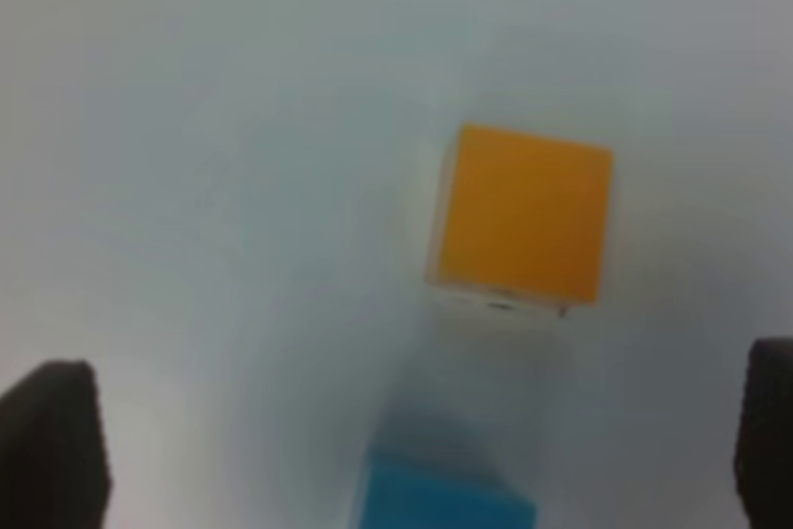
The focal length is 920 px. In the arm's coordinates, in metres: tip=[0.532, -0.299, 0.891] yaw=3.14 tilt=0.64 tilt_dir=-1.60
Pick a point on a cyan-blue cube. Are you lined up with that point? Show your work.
Cyan-blue cube: pixel (441, 502)
Where the gripper would land if lowered vertically: (381, 400)
Offset right in the image ≈ 0.013 m
Offset up in the image ≈ -0.023 m
Image right, in the arm's axes = (cos(yaw), sin(yaw)) = (cos(3.14), sin(3.14)) = (-1.000, 0.002)
Image up, in the arm's axes = (-sin(yaw), cos(yaw)) = (-0.002, -1.000)
Move = offset right × image right + offset up × image up = 0.013 × (-1.000, 0.002) + (-0.023) × (-0.002, -1.000) = (-0.013, 0.023) m
New position = tip + move = (0.532, -0.299) + (-0.013, 0.023) = (0.519, -0.276) m
Distance to move = √((-0.013)² + 0.023²) = 0.026 m
Lined up (within 0.02 m)? 0.026 ≥ 0.02, so no
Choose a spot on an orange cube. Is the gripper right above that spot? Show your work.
Orange cube: pixel (526, 214)
Where the gripper would land if lowered vertically: (381, 400)
Offset right in the image ≈ 0.035 m
Offset up in the image ≈ 0.045 m
Image right, in the arm's axes = (cos(yaw), sin(yaw)) = (cos(3.14), sin(3.14)) = (-1.000, 0.002)
Image up, in the arm's axes = (-sin(yaw), cos(yaw)) = (-0.002, -1.000)
Move = offset right × image right + offset up × image up = 0.035 × (-1.000, 0.002) + 0.045 × (-0.002, -1.000) = (-0.035, -0.045) m
New position = tip + move = (0.532, -0.299) + (-0.035, -0.045) = (0.497, -0.344) m
Distance to move = √((-0.035)² + (-0.045)²) = 0.057 m
Lined up (within 0.02 m)? 0.057 ≥ 0.02, so no
